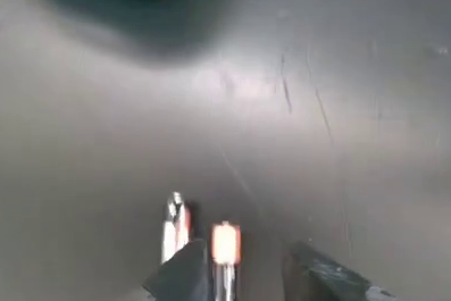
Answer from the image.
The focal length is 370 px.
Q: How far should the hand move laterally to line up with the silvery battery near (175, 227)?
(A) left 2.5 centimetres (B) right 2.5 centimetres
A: (A)
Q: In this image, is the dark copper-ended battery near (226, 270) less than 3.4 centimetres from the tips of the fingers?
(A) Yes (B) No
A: (B)
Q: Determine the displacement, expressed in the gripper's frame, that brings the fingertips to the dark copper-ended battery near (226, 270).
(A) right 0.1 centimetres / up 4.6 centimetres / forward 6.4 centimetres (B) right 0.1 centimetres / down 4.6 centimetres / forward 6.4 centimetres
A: (B)
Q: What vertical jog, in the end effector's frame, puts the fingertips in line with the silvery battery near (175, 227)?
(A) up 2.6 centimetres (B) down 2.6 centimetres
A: (B)
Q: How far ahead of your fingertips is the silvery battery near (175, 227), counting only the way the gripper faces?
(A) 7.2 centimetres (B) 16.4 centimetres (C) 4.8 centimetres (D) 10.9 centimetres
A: (A)
